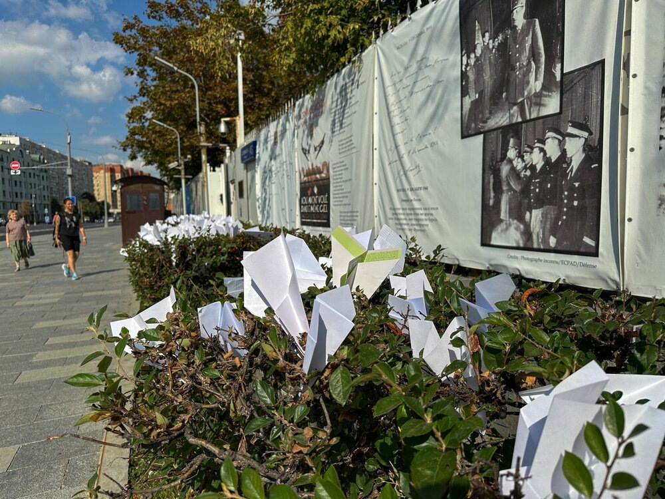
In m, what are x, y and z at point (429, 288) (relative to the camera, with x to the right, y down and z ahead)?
(0.34, 0.14, 1.62)

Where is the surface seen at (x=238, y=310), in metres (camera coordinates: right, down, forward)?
(-0.32, 0.20, 1.56)

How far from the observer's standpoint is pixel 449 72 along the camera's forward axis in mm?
3713

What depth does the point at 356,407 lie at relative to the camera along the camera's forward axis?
46.3 inches

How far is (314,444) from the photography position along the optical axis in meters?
1.04

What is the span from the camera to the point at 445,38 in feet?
12.3

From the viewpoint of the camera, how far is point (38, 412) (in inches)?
142

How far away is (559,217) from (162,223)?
713 centimetres

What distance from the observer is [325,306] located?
106 centimetres

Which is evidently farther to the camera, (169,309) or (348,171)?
(348,171)

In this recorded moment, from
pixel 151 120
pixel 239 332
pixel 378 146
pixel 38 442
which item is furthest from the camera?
pixel 151 120

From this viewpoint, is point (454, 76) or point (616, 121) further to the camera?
point (454, 76)

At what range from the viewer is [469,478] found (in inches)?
31.1

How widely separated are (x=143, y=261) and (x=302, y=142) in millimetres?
3492

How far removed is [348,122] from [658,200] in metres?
3.92

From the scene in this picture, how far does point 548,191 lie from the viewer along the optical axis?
112 inches

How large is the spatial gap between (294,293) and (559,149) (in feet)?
7.24

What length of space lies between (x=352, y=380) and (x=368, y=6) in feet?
18.0

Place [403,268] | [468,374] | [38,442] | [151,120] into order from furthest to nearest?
[151,120] → [38,442] → [403,268] → [468,374]

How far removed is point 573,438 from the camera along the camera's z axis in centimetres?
68

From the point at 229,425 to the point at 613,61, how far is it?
2529 millimetres

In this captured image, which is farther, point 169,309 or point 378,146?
point 378,146

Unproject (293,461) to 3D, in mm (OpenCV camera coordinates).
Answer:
(-88, 478, 1046)
